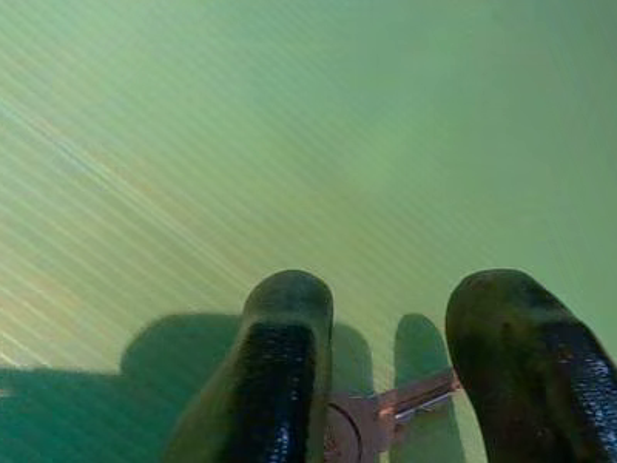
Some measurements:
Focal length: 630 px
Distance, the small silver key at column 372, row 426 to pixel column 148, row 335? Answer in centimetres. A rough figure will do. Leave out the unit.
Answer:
4
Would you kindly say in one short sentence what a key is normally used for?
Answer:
A key is normally used to open or close a lock.
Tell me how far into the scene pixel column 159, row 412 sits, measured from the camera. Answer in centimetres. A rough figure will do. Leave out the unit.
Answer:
11
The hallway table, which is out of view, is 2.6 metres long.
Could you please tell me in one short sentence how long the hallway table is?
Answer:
The hallway table is 2.6 metres long.
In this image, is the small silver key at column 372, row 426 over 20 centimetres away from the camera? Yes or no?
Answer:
no
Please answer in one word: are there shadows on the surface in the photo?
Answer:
Yes
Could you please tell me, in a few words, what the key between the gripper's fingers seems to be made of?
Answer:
It seems to be metal.
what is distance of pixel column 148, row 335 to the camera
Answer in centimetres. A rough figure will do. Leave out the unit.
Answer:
11
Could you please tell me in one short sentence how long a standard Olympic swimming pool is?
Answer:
A standard Olympic swimming pool is 50 metres long.
